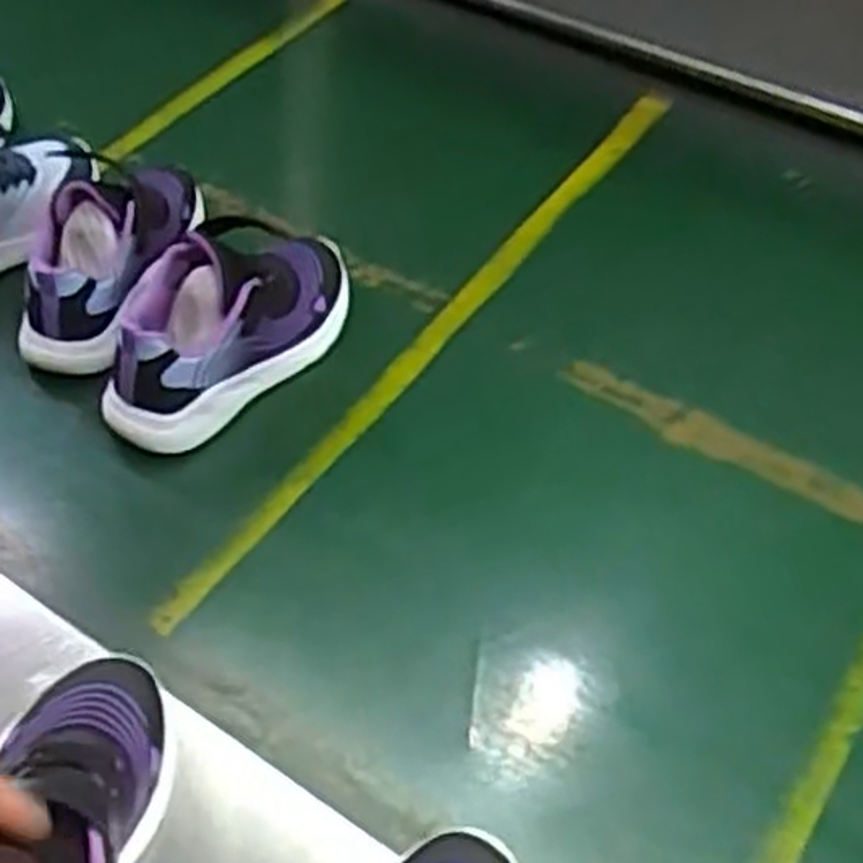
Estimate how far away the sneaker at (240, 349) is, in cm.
78.6
